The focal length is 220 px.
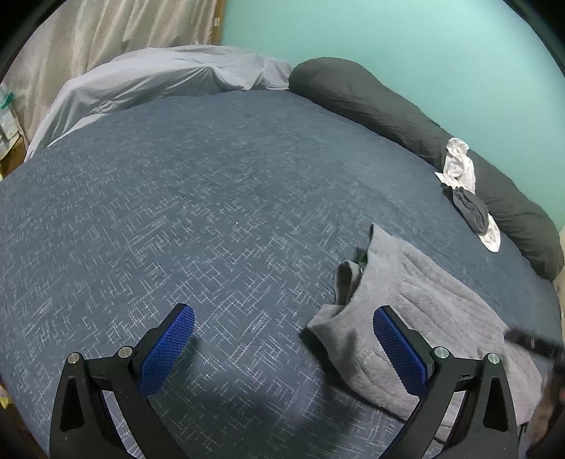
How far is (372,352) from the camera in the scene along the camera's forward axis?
141 millimetres

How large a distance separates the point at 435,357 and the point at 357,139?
679mm

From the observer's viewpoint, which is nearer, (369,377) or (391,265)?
(369,377)

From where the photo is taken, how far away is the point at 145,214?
0.646 ft

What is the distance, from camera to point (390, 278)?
17.6 centimetres

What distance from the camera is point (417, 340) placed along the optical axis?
74mm

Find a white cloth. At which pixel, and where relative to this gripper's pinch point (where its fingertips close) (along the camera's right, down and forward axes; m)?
[459, 169], offset (0.703, -0.317, 0.488)

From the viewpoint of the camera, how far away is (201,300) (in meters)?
0.163

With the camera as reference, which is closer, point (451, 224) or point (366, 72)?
point (451, 224)

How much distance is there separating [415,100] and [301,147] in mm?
886

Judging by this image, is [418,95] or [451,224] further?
[418,95]

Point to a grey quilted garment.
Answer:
(423, 300)

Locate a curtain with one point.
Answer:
[88, 35]

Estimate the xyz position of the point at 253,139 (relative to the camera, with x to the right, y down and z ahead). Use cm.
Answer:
(-5.7, -19.5, 38.6)

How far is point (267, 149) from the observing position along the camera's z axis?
37.0cm

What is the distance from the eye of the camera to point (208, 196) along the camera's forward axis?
24.5 cm

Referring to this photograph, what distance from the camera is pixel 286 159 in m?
0.362

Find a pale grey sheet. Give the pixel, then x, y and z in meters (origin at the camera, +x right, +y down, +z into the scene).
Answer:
(159,81), at (-0.327, -0.420, 0.389)

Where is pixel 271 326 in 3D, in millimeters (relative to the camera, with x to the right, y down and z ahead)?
(-10, 71, 168)

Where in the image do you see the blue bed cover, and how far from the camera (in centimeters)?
[176,211], 21.4 centimeters

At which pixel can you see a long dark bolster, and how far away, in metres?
[388,109], 0.670 metres

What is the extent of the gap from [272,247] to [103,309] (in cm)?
17.3

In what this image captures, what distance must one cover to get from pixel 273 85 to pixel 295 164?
713 millimetres
